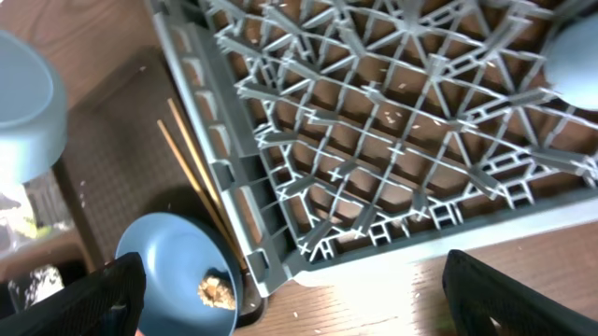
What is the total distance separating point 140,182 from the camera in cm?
45.9

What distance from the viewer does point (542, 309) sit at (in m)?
0.061

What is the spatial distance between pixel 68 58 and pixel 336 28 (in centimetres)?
44.8

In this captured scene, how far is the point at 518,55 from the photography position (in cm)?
26.3

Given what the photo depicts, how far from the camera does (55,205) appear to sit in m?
0.498

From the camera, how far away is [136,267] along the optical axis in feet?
0.307

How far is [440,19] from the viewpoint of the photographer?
0.936ft

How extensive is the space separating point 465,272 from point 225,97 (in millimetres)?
308

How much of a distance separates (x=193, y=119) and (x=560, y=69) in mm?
309

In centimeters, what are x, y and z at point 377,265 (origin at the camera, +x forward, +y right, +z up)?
(31.9, 8.6, -10.5)

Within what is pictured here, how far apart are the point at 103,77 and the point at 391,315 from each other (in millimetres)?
528

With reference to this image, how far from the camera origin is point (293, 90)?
34.4 cm

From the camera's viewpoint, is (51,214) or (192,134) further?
(51,214)

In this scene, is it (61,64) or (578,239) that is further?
(61,64)

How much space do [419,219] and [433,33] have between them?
0.187 meters

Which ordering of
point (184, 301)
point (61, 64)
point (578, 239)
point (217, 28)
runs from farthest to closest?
point (61, 64), point (184, 301), point (217, 28), point (578, 239)

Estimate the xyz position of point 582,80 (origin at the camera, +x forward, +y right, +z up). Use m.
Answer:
(0.212, 0.202, 0.060)

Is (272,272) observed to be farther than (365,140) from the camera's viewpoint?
No

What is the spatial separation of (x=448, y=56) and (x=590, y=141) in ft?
0.457

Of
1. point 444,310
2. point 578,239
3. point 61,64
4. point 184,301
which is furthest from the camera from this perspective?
point 61,64

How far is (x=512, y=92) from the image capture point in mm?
267

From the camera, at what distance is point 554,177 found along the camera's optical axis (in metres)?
0.275

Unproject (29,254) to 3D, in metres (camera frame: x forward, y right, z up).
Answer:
(0.592, -0.525, -0.174)
